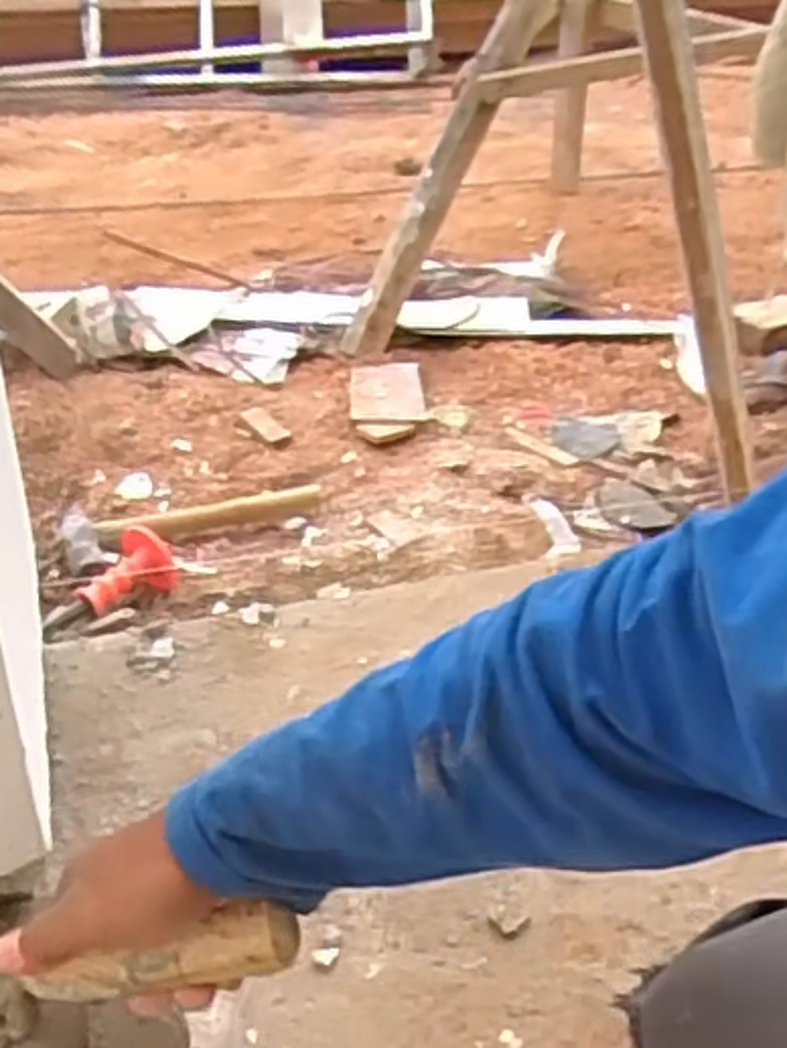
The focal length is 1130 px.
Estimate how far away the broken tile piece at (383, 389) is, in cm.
175.7
